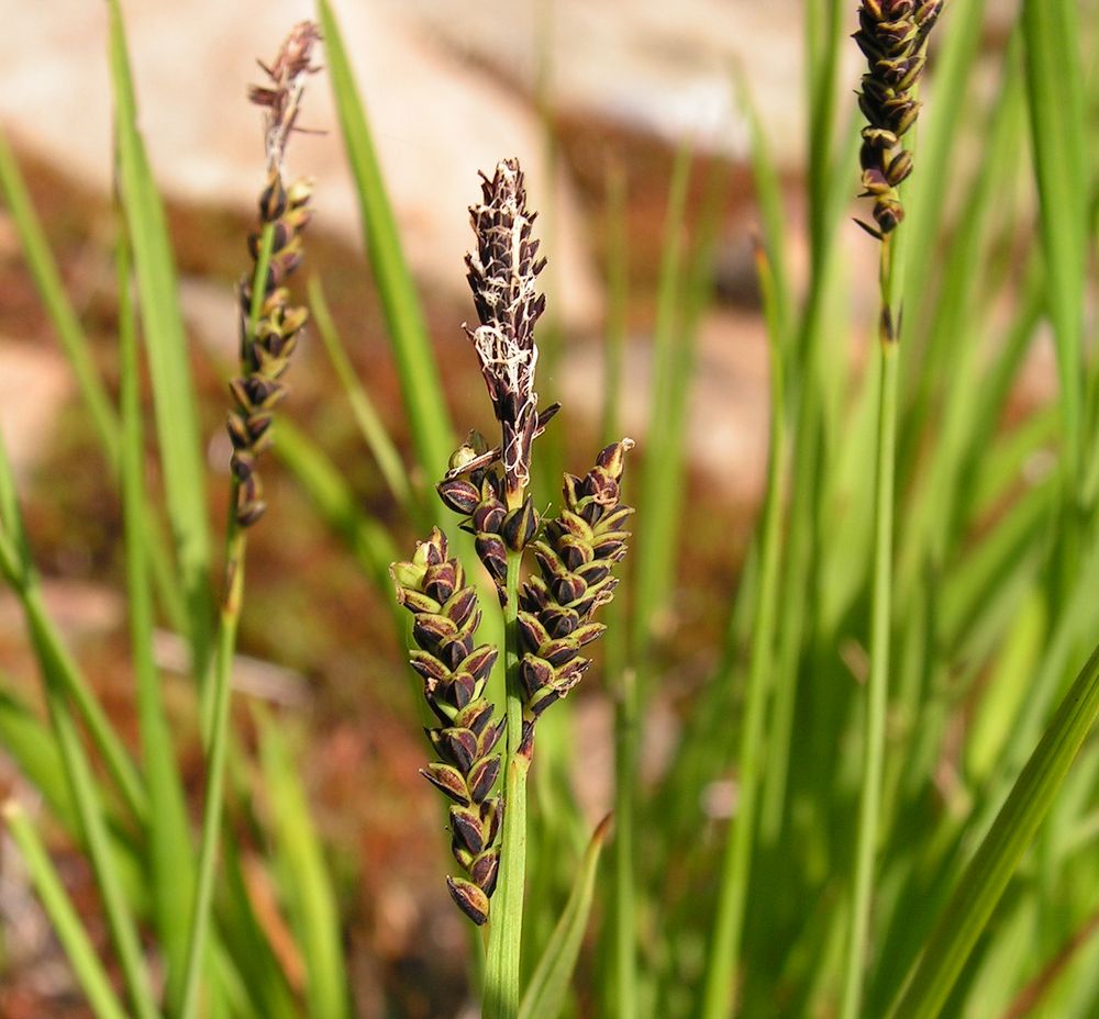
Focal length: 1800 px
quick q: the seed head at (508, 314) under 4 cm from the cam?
Nope
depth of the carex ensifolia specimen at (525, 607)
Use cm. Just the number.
9.1
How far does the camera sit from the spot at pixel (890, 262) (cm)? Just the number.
10.7
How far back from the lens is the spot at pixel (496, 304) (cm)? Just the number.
8.8
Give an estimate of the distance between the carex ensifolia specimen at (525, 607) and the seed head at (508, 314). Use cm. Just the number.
1.5
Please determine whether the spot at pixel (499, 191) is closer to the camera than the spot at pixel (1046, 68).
Yep
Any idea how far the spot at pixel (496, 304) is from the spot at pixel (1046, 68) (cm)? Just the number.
5.8
